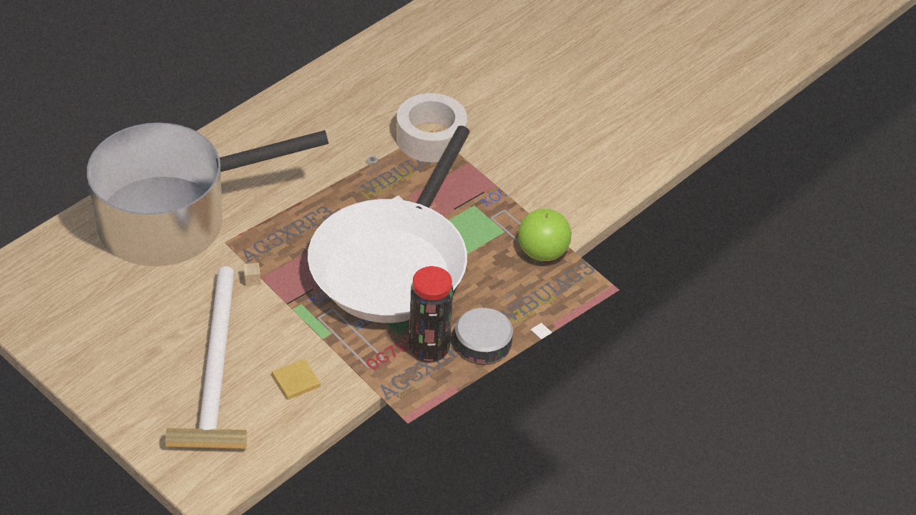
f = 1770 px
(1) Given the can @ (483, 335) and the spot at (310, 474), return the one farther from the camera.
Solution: The spot at (310, 474).
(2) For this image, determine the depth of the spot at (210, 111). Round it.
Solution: 403 centimetres.
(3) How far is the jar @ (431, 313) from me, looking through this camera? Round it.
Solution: 251 centimetres.
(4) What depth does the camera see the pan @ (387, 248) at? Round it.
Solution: 274 centimetres.
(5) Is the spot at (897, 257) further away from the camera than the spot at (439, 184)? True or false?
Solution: True.
